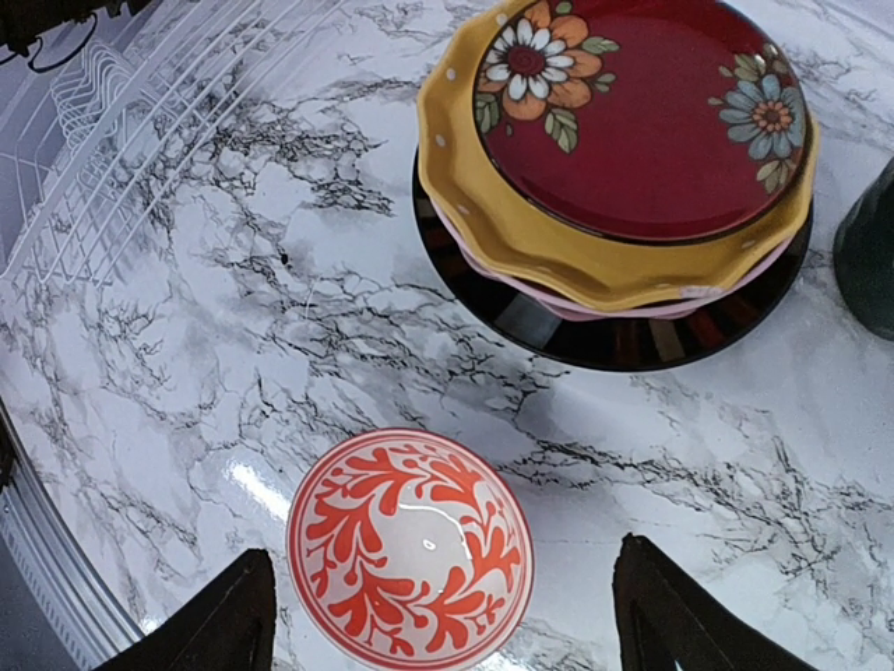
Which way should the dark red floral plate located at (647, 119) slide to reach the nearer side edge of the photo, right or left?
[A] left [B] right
B
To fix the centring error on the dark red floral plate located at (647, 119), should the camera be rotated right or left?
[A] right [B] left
A
